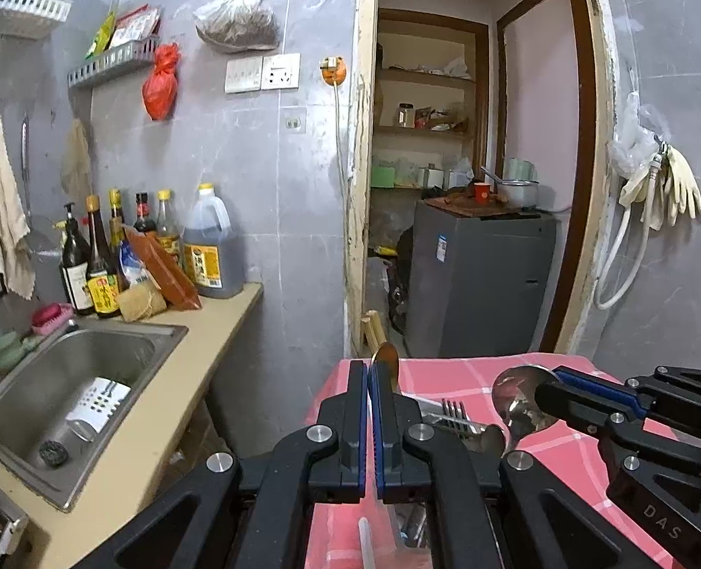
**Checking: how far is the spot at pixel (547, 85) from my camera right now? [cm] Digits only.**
105.9

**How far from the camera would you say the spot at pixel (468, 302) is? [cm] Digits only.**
118.7

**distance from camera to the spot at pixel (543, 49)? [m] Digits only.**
1.005

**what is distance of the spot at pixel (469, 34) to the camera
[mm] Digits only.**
1496

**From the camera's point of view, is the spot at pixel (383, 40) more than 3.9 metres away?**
no

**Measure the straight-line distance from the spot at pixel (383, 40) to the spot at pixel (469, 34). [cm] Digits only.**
56.6

